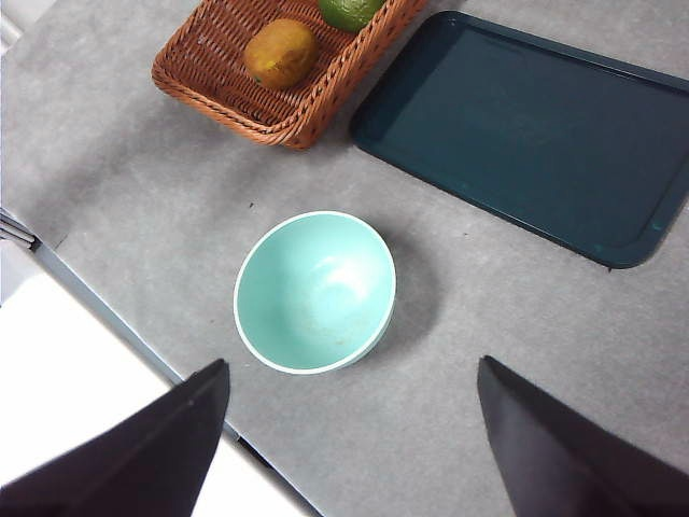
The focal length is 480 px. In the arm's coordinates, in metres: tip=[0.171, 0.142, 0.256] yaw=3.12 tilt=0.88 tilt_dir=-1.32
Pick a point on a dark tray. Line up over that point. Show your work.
Dark tray: at (561, 139)
Going straight down, the gripper lands at: (461, 454)
Gap right in the picture ≈ 0.100 m
Gap up in the picture ≈ 0.229 m
Picture right, in the arm's axes = (cos(yaw), sin(yaw)) = (cos(3.12), sin(3.12)) = (-1.000, 0.022)
Picture up, in the arm's axes = (-sin(yaw), cos(yaw)) = (-0.022, -1.000)
Move = gap right · picture right + gap up · picture up = 0.100 · (-1.000, 0.022) + 0.229 · (-0.022, -1.000) = (-0.105, -0.227) m
New position = tip + move = (0.171, 0.142) + (-0.105, -0.227) = (0.066, -0.085) m
Length of the move = √((-0.105)² + (-0.227)²) = 0.250 m
Already lined up (within 0.02 m)? 0.250 ≥ 0.02, so no
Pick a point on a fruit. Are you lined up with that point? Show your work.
Fruit: at (281, 54)
Going straight down, the gripper lands at: (461, 454)
Gap right in the picture ≈ -0.124 m
Gap up in the picture ≈ 0.338 m
Picture right, in the arm's axes = (cos(yaw), sin(yaw)) = (cos(3.12), sin(3.12)) = (-1.000, 0.022)
Picture up, in the arm's axes = (-sin(yaw), cos(yaw)) = (-0.022, -1.000)
Move = gap right · picture right + gap up · picture up = -0.124 · (-1.000, 0.022) + 0.338 · (-0.022, -1.000) = (0.117, -0.341) m
New position = tip + move = (0.171, 0.142) + (0.117, -0.341) = (0.288, -0.199) m
Length of the move = √(0.117² + (-0.341)²) = 0.361 m
Lined up (within 0.02 m)? 0.361 ≥ 0.02, so no
